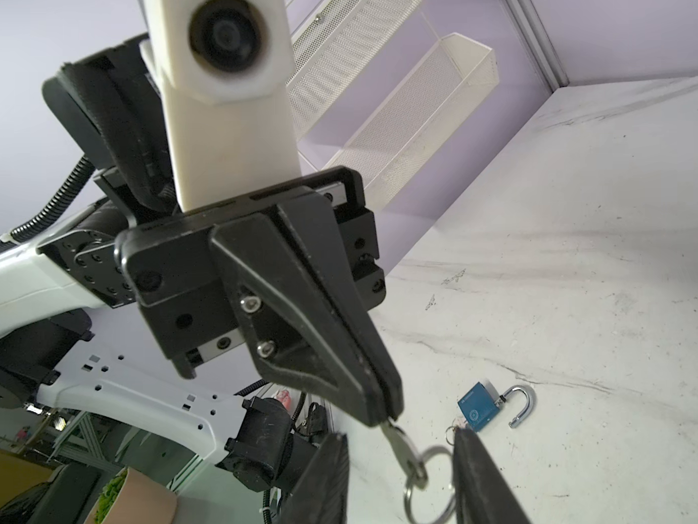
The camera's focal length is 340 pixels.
### From where this photo was taken, how far away is the spot at pixel [416, 166]? Measure in cm. Return JSON.
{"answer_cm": 56}

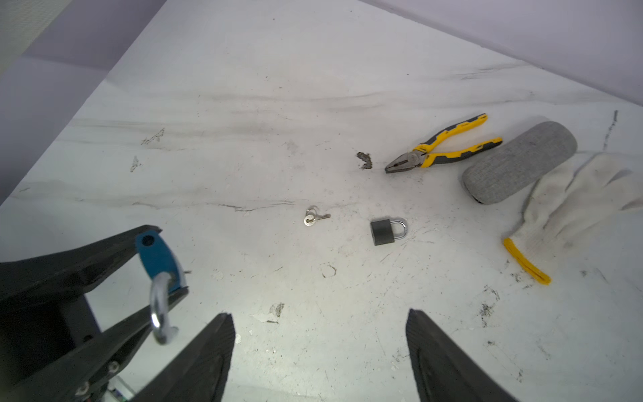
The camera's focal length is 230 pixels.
### From where this photo was taken, how far away is the spot at pixel [269, 246]? Measure in cm. Return JSON.
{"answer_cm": 34}

